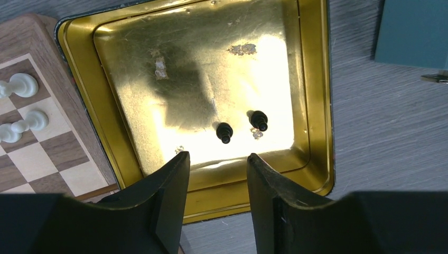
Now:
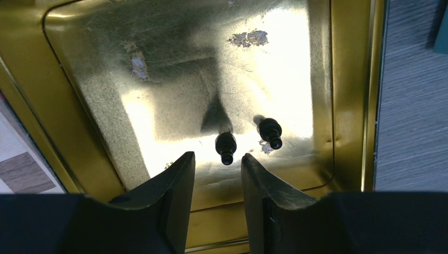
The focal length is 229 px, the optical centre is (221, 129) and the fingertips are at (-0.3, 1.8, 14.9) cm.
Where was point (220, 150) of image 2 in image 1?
[220, 135]
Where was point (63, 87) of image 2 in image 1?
[102, 82]
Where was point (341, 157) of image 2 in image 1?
[315, 144]
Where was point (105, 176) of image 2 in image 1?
[127, 156]
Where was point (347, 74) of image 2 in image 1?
[314, 75]
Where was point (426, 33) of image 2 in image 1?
[369, 49]
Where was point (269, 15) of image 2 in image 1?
[257, 33]
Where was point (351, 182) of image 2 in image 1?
[324, 166]
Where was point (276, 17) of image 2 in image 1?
[262, 35]
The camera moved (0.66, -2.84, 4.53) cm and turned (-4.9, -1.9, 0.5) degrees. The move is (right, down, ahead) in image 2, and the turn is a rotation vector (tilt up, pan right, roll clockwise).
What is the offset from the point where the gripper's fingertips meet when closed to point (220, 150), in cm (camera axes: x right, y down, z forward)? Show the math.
In image 1: (220, 135)
Lens distortion: small
Without the rotation = (220, 135) rotated by (4.9, 1.9, -0.5) degrees = (228, 115)
Parallax in y = 115 - 150 = -35 px
Pixels from centre = 115 - 129 = -14 px
Depth = (focal length · move down - pixels from centre · move ahead) / parallax = (229 · (-2.84) - (-14) · 4.53) / (-35) = (-650.36 - (-63.42)) / (-35) = -586.94 / (-35) = 16.8 cm
Right of the camera = (x - centre x) · depth / focal length = (220 - 221) · 16.8 / 229 = -0.1 cm
Down from the camera = (y - centre y) · depth / focal length = (150 - 129) · 16.8 / 229 = 1.5 cm
From the fingertips = (right, down, depth) - fingertips = (-0.1, 1.5, 16.8) - (-0.3, 1.8, 14.9) = (0.2, -0.3, 1.9) cm
Would closing now pinch that exact spot? maybe
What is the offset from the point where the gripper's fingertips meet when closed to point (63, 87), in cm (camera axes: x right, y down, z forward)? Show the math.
In image 1: (102, 82)
Lens distortion: small
Without the rotation = (102, 82) rotated by (4.9, 1.9, -0.5) degrees = (109, 63)
Parallax in x = 109 - 63 = 46 px
Pixels from centre = 109 - 221 = -112 px
Depth = (focal length · move right - pixels from centre · move ahead) / parallax = (229 · 0.66 - (-112) · 4.53) / 46 = (151.14 - (-507.36)) / 46 = 658.5 / 46 = 14.3 cm
Right of the camera ≈ -10.0 cm
Down from the camera ≈ -2.7 cm
From the fingertips = (right, down, depth) - fingertips = (-10.0, -2.7, 14.3) - (-0.3, 1.8, 14.9) = (-9.7, -4.5, -0.6) cm
Would closing now pinch that exact spot? no
